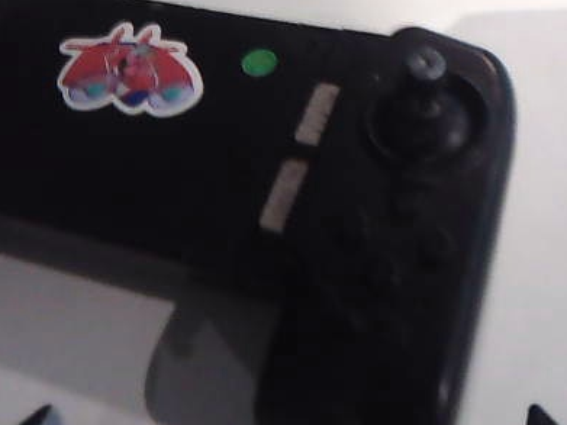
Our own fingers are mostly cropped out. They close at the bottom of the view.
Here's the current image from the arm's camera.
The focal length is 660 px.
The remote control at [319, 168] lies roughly 7.0 cm from the fingertips.
